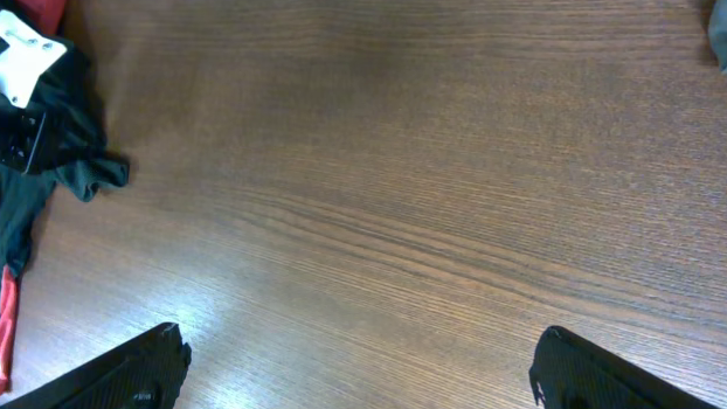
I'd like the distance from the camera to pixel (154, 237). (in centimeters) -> 40.2
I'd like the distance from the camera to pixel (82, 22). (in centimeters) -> 47.6
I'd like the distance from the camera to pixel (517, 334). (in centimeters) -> 26.2
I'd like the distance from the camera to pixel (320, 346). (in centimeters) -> 31.8
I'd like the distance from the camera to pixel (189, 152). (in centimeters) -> 39.0
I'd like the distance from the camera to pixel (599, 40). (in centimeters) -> 25.6
